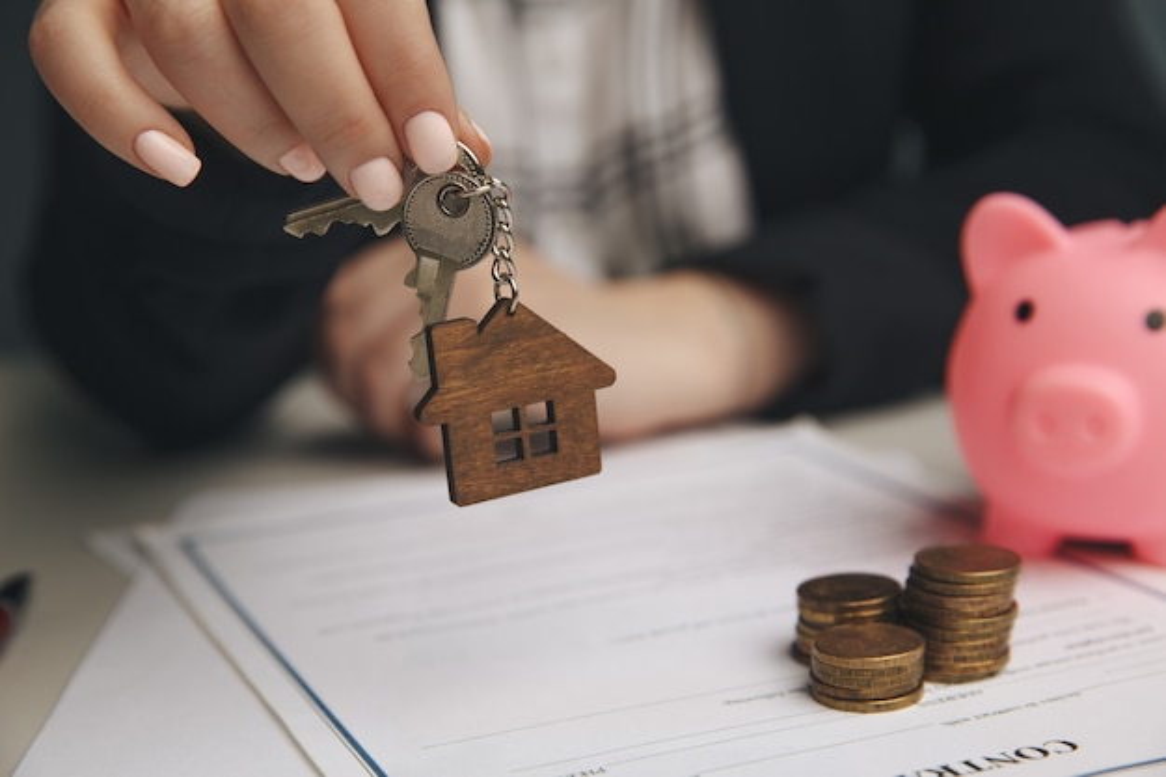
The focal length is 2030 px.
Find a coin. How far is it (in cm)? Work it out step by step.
Location: (868, 645)
Edge pixels: (814, 647), (922, 645)
Span in the image = √((922 − 814)² + (647 − 645)²) = 108 px
Actual span ≈ 2.5 cm
Depth = focal length × actual span / span in the image = 2030 × 2.5 / 108 = 47.0 cm
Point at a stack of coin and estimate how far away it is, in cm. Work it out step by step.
Location: (963, 608)
Edge pixels: (962, 681), (963, 545)
Span in the image = √((963 − 962)² + (681 − 545)²) = 136 px
Actual span ≈ 3.2 cm
Depth = focal length × actual span / span in the image = 2030 × 3.2 / 136 = 47.8 cm
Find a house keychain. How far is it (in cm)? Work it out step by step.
Location: (490, 358)
Edge pixels: (408, 172), (550, 481)
Span in the image = √((550 − 408)² + (481 − 172)²) = 340 px
Actual span ≈ 7.7 cm
Depth = focal length × actual span / span in the image = 2030 × 7.7 / 340 = 46.0 cm
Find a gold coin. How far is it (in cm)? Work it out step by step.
Location: (868, 701)
Edge pixels: (811, 694), (919, 699)
Span in the image = √((919 − 811)² + (699 − 694)²) = 108 px
Actual span ≈ 2.4 cm
Depth = focal length × actual span / span in the image = 2030 × 2.4 / 108 = 45.1 cm
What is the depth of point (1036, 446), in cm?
51.6
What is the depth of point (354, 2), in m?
0.445
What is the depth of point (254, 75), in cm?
44.8
